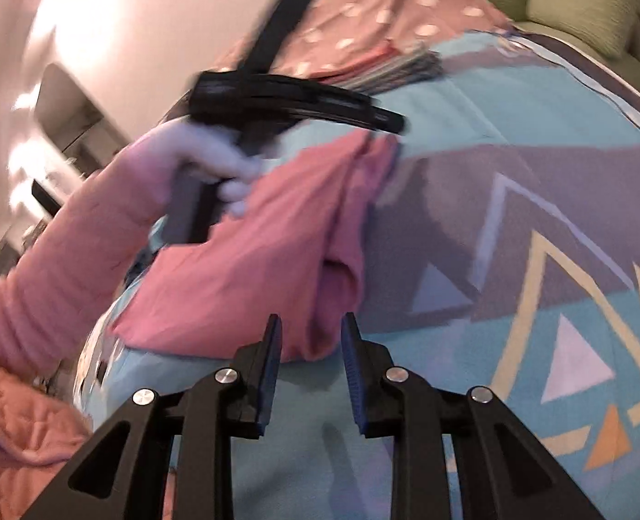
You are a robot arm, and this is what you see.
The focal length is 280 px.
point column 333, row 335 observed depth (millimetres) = 169
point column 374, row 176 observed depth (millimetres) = 246
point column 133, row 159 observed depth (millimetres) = 156
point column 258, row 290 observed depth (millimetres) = 213
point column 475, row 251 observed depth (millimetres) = 156
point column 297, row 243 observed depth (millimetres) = 221
